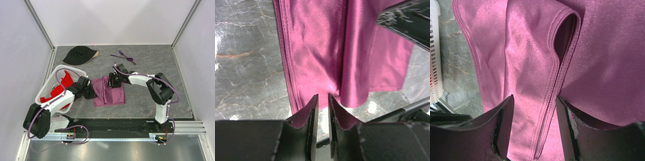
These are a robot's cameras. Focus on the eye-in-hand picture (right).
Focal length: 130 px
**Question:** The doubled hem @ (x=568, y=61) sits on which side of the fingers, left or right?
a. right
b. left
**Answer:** a

